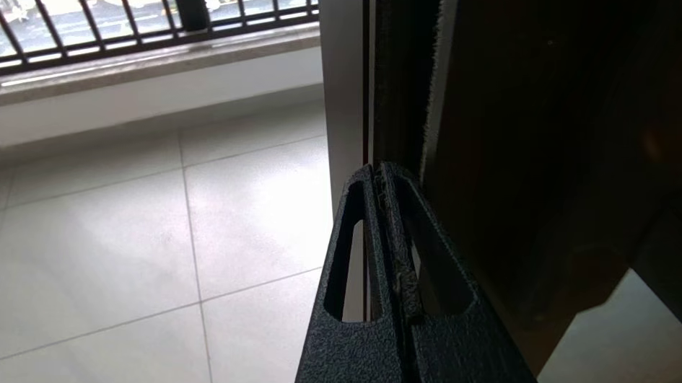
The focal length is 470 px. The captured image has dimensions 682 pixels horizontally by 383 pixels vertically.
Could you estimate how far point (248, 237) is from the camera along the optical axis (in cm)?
143.4

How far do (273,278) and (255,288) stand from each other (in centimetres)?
5.9

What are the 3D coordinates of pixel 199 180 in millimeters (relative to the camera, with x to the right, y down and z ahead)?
(-490, -38, 1601)

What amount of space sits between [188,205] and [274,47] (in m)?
0.641

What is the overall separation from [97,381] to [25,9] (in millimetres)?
1205

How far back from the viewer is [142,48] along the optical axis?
65.45 inches

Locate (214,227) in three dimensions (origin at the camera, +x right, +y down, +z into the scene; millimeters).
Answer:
(-400, 113, 1463)

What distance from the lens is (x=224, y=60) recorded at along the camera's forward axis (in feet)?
5.452

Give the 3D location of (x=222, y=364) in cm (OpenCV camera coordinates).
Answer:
(-30.0, 43.5, 116.7)

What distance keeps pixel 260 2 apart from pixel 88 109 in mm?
733

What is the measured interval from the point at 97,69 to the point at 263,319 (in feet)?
3.426

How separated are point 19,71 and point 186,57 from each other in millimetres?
562

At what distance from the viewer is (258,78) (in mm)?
1759

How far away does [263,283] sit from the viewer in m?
1.323

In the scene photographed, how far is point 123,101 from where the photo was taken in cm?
166.5

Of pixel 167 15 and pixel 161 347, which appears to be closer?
pixel 161 347

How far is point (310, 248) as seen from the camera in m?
1.403

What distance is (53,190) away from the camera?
1.588 m

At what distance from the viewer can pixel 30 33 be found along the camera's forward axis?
1566 millimetres

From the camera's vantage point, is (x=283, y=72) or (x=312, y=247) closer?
(x=312, y=247)
